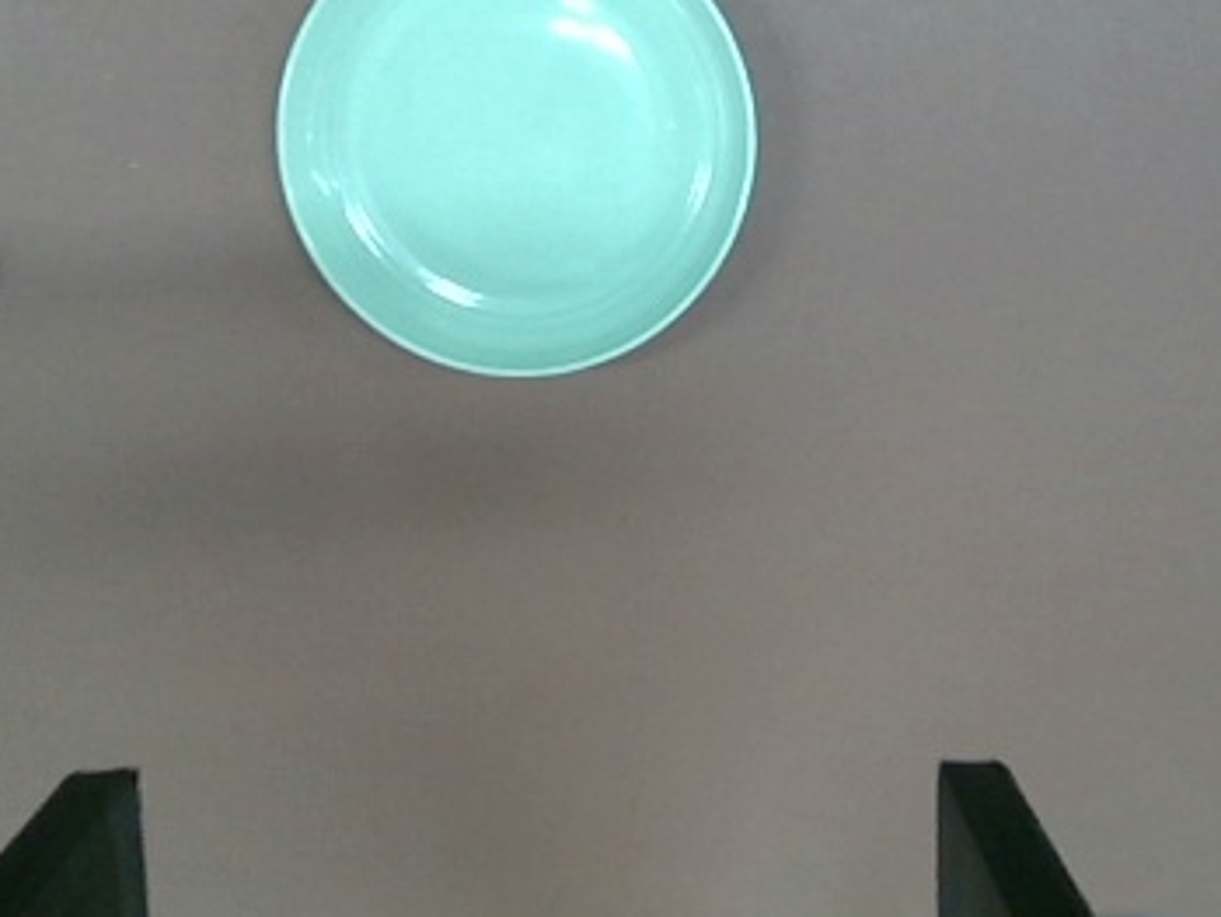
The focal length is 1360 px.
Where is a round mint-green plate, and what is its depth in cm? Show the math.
Pixel: (518, 99)
Opposite edges: (280, 135), (755, 135)
Apparent size = 755 - 280 = 475 px
Real size ≈ 20.1 cm
Distance = focal length · real size / apparent size = 1360 · 20.1 / 475 = 57.5 cm
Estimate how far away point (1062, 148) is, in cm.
57.3
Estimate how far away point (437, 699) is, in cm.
63.5
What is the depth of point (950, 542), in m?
0.609
